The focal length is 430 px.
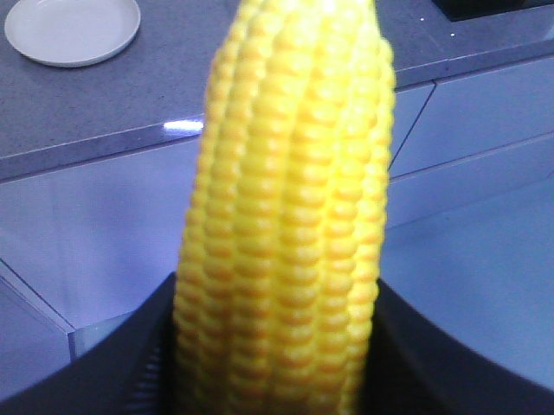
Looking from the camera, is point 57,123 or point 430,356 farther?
point 57,123

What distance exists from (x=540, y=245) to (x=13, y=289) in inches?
64.39

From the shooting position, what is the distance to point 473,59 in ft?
2.432

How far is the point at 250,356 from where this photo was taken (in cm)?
8.6

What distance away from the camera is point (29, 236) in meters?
0.706

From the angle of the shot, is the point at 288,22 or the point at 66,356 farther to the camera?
the point at 66,356

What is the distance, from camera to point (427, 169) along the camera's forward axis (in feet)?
3.561

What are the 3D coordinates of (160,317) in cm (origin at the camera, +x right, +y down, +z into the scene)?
(-2.3, 2.9, 9.3)

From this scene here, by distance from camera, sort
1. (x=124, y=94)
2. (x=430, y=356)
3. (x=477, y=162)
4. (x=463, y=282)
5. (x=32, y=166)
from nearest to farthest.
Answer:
(x=430, y=356), (x=32, y=166), (x=124, y=94), (x=477, y=162), (x=463, y=282)

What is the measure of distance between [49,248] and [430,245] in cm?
121.5

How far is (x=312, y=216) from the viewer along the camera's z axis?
84 millimetres

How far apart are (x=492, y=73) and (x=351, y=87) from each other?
2.796 ft

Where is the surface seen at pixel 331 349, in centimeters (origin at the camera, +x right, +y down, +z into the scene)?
(1.3, 3.3, 8.7)

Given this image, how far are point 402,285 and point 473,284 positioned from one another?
25.1cm

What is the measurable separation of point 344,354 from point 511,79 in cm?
93.6

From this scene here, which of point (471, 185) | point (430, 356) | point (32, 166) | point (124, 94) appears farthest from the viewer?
point (471, 185)

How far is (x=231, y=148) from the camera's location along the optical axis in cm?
8.8

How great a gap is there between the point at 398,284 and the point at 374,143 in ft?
4.631

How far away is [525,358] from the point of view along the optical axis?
132.1cm

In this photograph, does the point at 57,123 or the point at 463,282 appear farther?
the point at 463,282

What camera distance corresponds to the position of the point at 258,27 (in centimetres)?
8.7

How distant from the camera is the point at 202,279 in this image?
0.090 m

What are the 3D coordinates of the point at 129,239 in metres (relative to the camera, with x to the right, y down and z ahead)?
(-0.264, 0.101, 0.819)
